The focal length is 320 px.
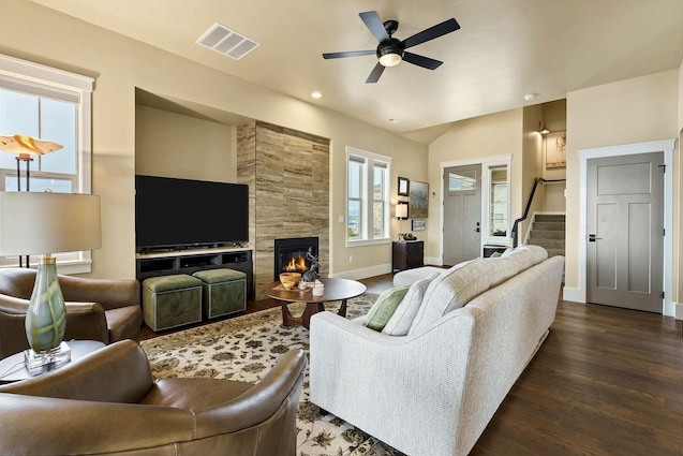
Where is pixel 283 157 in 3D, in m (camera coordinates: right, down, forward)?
(-0.89, -1.08, 4.94)

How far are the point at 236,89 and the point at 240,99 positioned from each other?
0.41 ft

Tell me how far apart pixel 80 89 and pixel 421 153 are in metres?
6.62

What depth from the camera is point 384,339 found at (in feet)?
5.21

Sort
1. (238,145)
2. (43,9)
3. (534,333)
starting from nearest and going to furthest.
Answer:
(534,333) → (43,9) → (238,145)

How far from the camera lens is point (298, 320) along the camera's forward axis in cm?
336

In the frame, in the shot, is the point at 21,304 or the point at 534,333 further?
the point at 534,333

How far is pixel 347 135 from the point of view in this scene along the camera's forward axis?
596cm

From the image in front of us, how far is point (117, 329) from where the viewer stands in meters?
2.20

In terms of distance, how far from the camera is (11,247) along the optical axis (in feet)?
4.40

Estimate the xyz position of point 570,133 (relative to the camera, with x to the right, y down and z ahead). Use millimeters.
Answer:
(3373, -1387, 4737)

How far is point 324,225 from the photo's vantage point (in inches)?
220

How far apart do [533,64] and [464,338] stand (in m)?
3.98

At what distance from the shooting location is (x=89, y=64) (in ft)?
10.3

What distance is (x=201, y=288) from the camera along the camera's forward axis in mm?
3581

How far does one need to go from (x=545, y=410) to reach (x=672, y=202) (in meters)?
3.73

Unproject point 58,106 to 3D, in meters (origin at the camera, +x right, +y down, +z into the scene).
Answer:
(-2.64, -1.13, 3.02)

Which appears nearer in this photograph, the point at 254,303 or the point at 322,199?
the point at 254,303

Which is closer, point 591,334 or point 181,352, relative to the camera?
point 181,352

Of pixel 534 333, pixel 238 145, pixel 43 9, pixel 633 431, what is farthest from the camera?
pixel 238 145

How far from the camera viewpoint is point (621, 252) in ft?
14.3

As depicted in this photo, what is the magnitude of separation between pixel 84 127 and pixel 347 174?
152 inches

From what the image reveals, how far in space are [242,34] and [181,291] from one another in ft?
8.96
